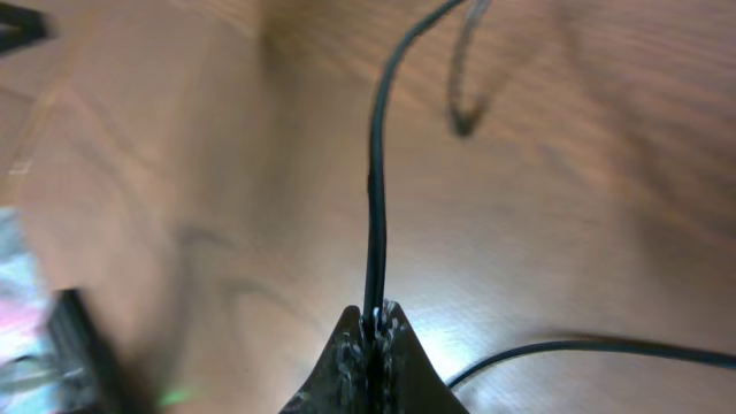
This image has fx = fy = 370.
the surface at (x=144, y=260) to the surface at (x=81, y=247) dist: 16.1 cm
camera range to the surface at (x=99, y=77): 57.3 cm
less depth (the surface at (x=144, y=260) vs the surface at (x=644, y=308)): the surface at (x=644, y=308)
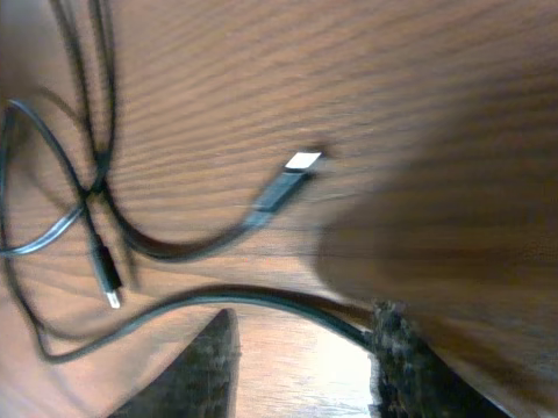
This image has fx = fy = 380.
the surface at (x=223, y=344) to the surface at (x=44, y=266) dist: 20.0 cm
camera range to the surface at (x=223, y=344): 7.8 cm
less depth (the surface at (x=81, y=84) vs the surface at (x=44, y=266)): the surface at (x=81, y=84)
